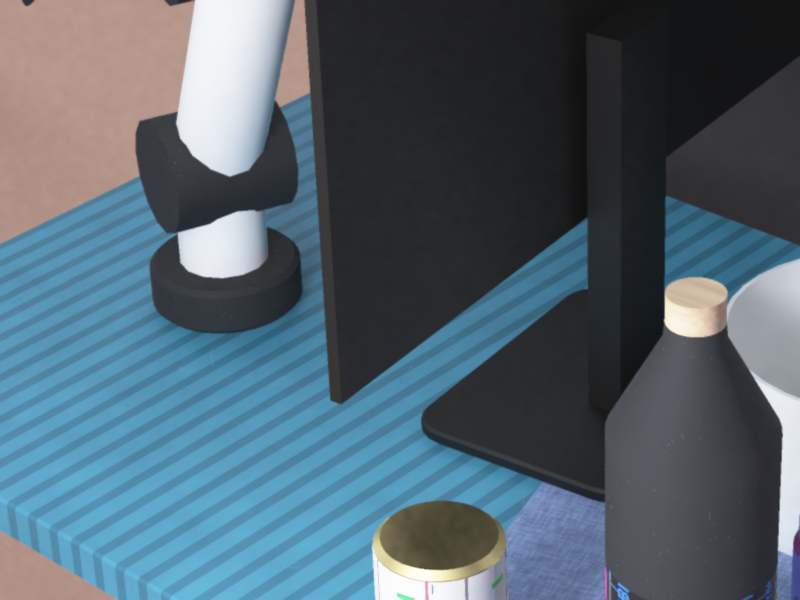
Query: In this image, which is closer: the spot at pixel column 558, row 360 or the spot at pixel column 17, row 122? Tell me briefly.
Result: Closer: the spot at pixel column 558, row 360
Query: Give the depth of the monitor seen at column 504, row 174 relative to the camera. Report lengths in m. Tell me briefly.
Result: Somewhere near 1.5 meters.
Query: Who's farther from the camera here, the bottle seen at column 692, row 465 or the spot at pixel column 217, row 242? Tell me briefly.
Result: That would be the spot at pixel column 217, row 242.
Query: Depth estimate for the spot at pixel column 302, row 281, please. Report lengths in m. Tell me briefly.
Result: About 1.9 meters from the camera.
